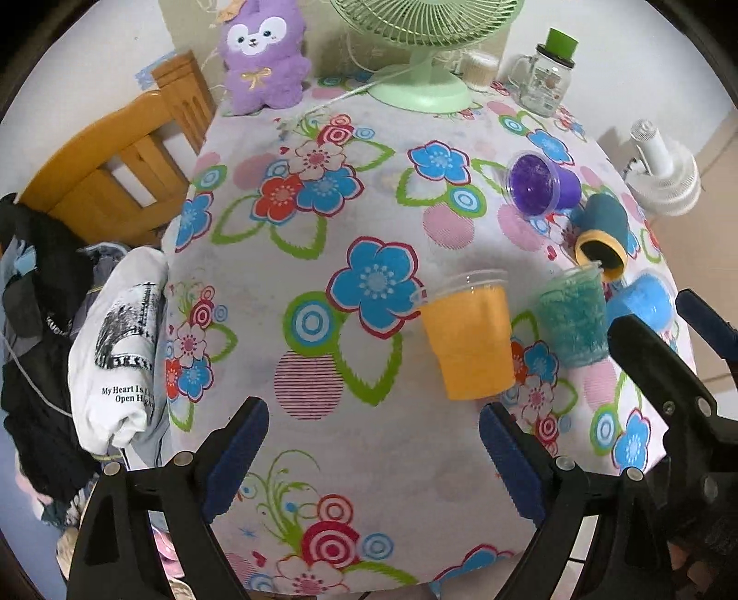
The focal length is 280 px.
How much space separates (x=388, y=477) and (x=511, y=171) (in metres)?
0.341

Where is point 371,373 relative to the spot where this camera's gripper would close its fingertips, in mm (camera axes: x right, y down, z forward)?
(0, 7, 97)

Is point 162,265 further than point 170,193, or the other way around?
point 170,193

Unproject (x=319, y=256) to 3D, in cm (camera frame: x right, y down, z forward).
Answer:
(-4.9, -6.1, 25.8)

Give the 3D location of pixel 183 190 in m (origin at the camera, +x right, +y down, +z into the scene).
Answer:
(-0.441, -0.307, 0.503)

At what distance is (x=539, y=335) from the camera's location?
23.6 cm

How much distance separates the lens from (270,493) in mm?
197

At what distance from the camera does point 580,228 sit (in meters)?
0.253

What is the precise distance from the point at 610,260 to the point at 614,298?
0.181ft

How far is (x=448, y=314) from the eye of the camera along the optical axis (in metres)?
0.181

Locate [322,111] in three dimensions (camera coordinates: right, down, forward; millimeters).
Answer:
(-74, -312, 331)

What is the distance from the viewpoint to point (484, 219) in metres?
0.272

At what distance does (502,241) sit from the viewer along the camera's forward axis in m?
0.264

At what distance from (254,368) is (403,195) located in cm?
22.6

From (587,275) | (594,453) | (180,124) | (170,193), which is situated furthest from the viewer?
(170,193)

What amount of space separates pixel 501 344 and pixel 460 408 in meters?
0.070

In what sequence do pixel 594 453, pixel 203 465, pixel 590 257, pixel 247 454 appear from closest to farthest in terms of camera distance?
pixel 203 465 → pixel 247 454 → pixel 594 453 → pixel 590 257

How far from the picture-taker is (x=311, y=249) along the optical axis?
0.854 ft

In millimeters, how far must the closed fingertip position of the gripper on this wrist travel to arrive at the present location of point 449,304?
84

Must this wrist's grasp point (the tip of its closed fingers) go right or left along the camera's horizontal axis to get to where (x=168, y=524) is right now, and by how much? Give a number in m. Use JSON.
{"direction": "left", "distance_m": 0.048}

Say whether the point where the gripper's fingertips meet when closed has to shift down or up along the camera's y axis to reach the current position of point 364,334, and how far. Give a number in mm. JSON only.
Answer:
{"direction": "up", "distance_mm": 24}

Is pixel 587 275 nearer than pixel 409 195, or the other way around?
pixel 587 275

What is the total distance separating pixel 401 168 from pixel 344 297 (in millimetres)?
170

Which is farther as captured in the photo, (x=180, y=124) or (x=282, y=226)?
(x=180, y=124)

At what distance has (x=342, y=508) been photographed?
0.195 meters

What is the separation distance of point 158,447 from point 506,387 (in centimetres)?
49.5

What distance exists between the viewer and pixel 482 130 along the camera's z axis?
32.1cm
